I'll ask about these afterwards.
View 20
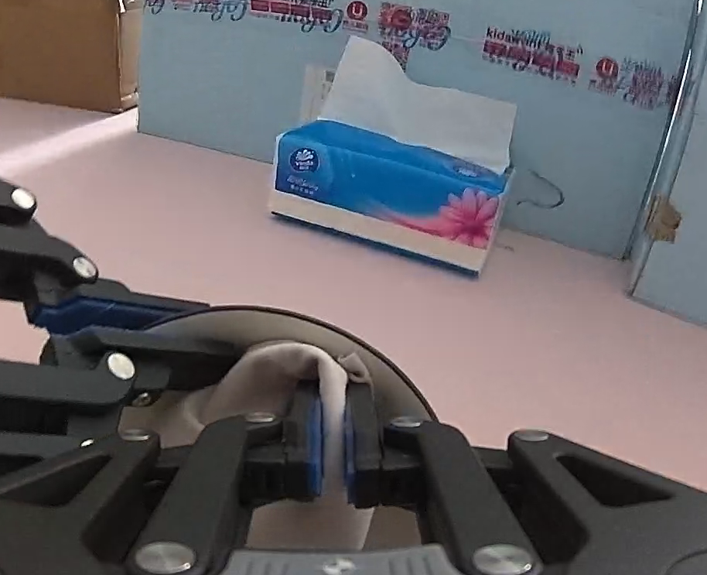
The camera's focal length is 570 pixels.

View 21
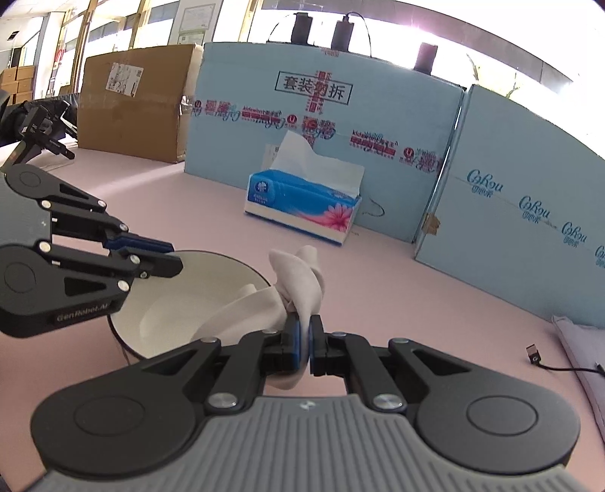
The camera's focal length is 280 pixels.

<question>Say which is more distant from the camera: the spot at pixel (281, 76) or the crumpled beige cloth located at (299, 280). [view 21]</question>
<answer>the spot at pixel (281, 76)</answer>
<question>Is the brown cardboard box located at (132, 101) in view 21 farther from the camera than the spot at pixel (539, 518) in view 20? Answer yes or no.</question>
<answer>yes</answer>
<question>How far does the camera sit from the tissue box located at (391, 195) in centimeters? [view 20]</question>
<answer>37.3 cm</answer>
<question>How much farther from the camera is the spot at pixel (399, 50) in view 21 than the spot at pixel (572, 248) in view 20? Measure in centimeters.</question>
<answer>142.2 cm</answer>
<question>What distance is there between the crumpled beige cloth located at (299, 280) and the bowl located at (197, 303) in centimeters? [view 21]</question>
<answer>9.2 cm</answer>
